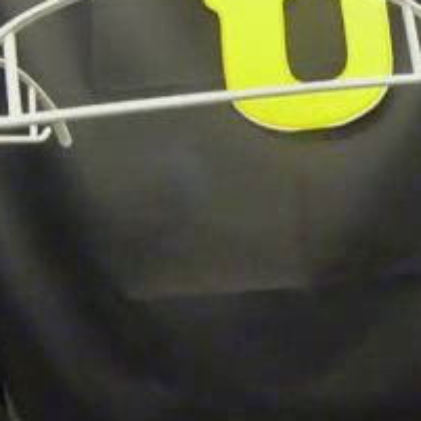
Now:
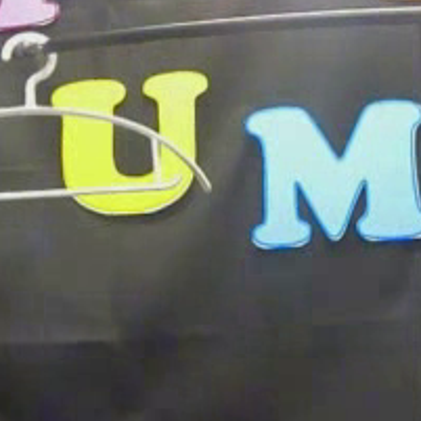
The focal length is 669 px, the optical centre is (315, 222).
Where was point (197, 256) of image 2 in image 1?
[398, 178]
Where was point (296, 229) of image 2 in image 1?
out of view
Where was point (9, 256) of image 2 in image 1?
[164, 191]
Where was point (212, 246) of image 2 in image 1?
[416, 165]
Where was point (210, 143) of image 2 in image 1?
[409, 39]
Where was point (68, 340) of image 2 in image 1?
[246, 289]
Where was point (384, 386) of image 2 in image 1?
out of view
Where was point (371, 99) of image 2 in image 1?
out of view
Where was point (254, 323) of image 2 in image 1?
out of view
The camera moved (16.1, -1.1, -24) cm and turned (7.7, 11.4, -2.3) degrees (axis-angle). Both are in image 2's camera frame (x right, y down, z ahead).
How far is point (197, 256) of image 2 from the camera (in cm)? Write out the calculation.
Same point in image 1: (398, 178)
Lens distortion: too large to triangulate
Depth ≈ 128.9 cm
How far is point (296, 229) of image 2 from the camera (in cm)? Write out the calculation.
Same point in image 1: out of view, so can't triangulate
Depth ≈ 130.2 cm
